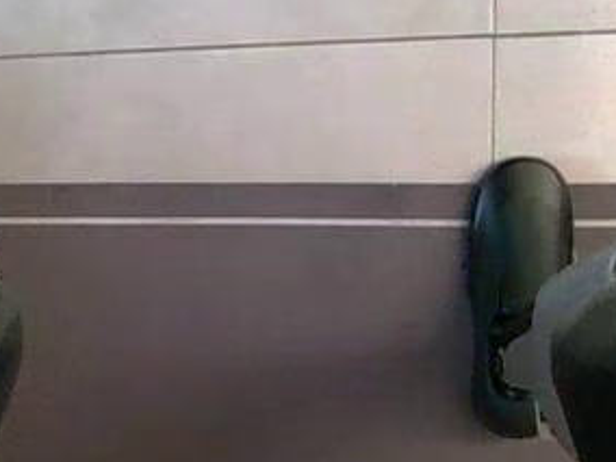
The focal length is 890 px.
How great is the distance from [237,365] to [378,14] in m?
0.27

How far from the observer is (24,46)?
63.4cm

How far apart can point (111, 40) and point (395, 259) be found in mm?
254

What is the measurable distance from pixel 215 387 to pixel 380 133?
0.22 metres

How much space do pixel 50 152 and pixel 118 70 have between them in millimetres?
78

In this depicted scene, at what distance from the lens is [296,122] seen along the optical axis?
626 mm

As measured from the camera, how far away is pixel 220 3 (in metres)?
0.62

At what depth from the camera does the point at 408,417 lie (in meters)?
0.63

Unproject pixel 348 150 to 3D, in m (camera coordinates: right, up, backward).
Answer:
(0.027, 0.055, -0.625)

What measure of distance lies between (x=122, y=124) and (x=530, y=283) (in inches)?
11.97

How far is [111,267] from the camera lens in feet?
2.10

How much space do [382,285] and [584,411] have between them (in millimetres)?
530

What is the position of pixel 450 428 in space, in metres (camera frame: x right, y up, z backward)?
(0.098, -0.138, -0.624)

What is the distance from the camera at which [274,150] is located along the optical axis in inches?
24.71

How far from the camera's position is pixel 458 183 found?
622 mm

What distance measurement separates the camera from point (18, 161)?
25.20 inches

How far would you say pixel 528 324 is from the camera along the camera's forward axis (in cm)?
60.2

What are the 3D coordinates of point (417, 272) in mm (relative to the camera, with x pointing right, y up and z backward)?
(75, -29, -624)
